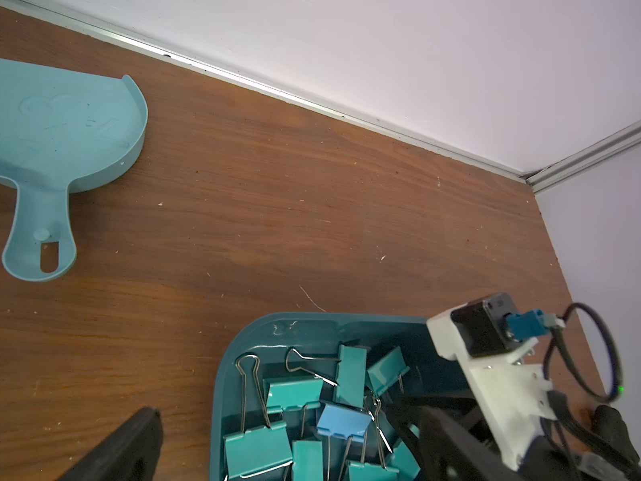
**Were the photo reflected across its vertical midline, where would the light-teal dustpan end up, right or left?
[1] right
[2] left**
[1]

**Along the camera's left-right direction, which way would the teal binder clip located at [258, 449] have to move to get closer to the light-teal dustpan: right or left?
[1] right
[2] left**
[2]

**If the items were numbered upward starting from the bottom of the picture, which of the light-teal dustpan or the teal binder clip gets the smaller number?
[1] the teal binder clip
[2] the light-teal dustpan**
[1]

